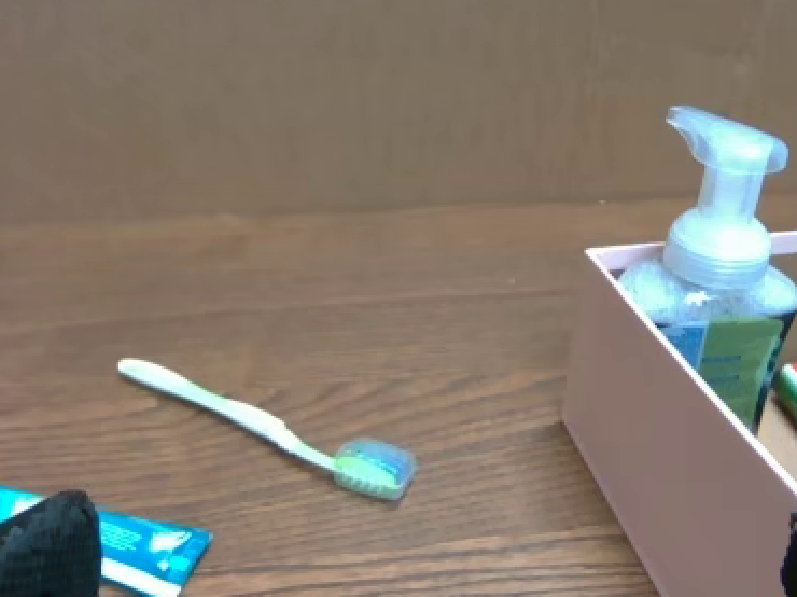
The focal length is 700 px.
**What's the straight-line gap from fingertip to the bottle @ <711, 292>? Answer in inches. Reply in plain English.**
Around 9.1in, I'd say.

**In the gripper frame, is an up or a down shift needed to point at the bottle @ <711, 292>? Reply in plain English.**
The gripper should go down.

